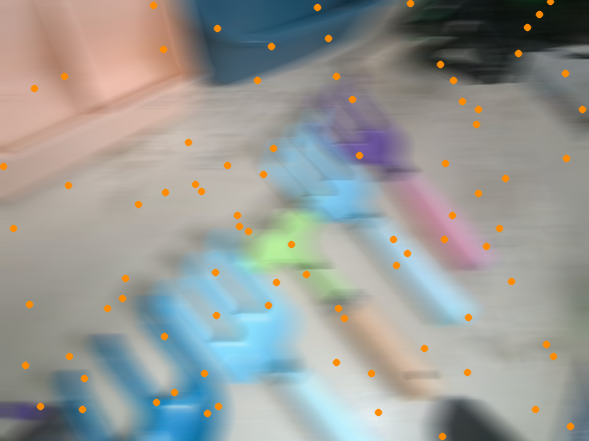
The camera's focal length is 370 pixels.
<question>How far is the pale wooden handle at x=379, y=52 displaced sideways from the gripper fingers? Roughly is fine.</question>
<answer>Right: 5 in</answer>
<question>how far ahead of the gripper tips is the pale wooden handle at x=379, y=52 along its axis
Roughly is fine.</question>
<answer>Approximately 15 in</answer>
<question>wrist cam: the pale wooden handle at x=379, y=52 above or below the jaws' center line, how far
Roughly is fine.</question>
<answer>Up: 2 in</answer>
